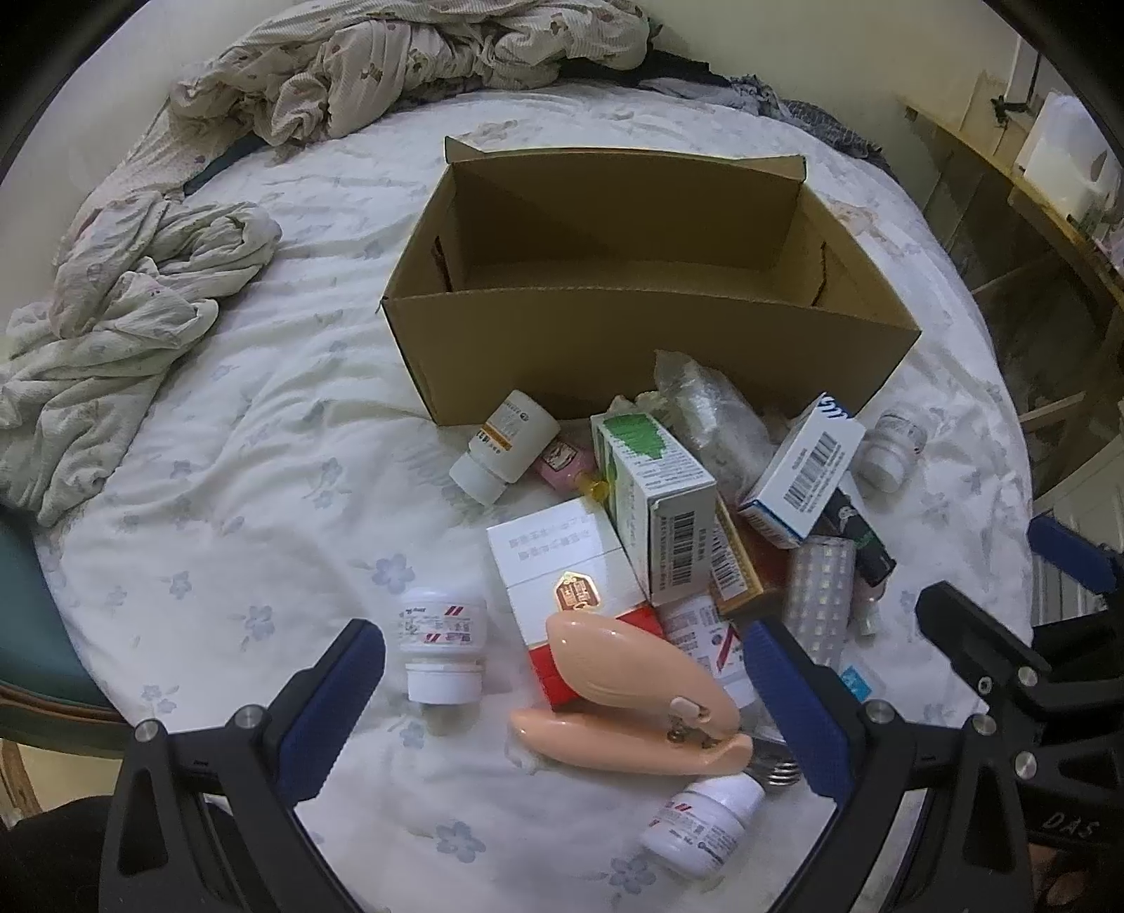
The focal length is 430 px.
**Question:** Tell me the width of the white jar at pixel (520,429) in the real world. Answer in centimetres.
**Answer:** I'd put it at 3.1 centimetres.

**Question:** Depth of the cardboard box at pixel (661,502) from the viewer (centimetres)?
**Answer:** The camera is 14.6 centimetres from the cardboard box at pixel (661,502).

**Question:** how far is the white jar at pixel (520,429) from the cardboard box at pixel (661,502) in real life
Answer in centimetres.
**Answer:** 9.2 centimetres or so.

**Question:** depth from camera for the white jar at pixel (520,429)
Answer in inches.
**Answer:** It's roughly 8.3 inches from the lens.

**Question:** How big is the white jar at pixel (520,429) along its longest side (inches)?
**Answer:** Estimated 2.2 inches.

